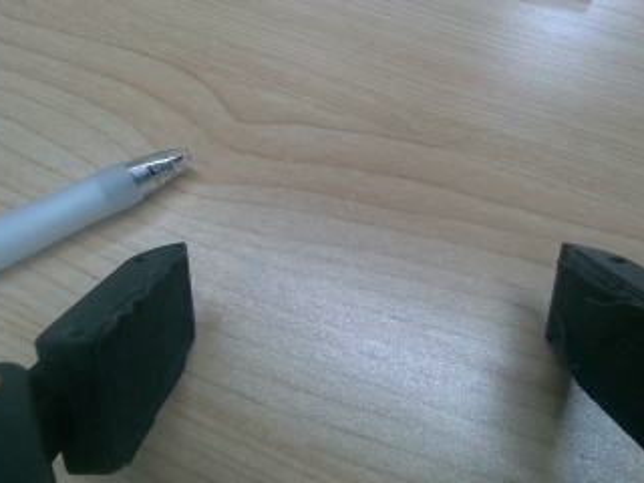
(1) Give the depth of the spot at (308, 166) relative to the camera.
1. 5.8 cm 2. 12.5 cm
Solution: 2
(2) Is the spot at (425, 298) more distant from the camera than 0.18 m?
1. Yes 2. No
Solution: 2
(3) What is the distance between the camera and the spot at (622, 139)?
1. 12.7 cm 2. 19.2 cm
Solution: 1
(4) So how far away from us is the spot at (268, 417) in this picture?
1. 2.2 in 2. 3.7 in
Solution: 2
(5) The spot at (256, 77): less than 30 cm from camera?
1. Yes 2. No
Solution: 1
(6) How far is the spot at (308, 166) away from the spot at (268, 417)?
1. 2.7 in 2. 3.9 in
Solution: 1
